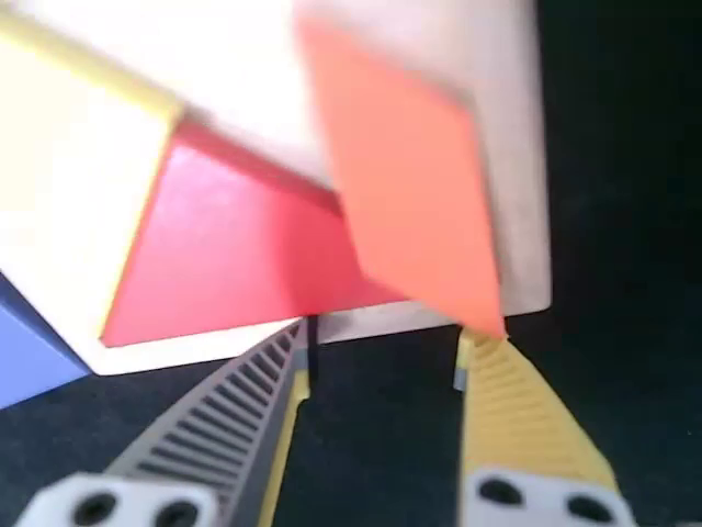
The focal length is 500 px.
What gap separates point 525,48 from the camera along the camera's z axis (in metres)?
0.085

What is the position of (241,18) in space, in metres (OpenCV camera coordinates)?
(-0.017, -0.042, 0.087)

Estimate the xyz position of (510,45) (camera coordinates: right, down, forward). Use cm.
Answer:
(2.9, -3.6, 8.4)

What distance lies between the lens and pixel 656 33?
0.083 meters

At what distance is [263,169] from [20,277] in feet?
0.236

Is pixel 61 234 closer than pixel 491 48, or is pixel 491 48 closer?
pixel 491 48

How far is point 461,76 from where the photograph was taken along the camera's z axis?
3.47 inches

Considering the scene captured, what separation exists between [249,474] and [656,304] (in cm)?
9.7

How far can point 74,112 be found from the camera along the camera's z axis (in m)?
0.097

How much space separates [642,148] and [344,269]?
2.50 inches

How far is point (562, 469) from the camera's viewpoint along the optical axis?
0.256ft

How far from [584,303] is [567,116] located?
0.154ft

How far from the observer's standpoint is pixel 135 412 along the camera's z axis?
16.1 centimetres

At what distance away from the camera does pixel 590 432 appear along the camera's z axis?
145mm

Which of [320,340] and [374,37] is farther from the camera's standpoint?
[320,340]

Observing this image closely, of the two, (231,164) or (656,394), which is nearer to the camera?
(231,164)

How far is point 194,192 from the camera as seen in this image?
104mm
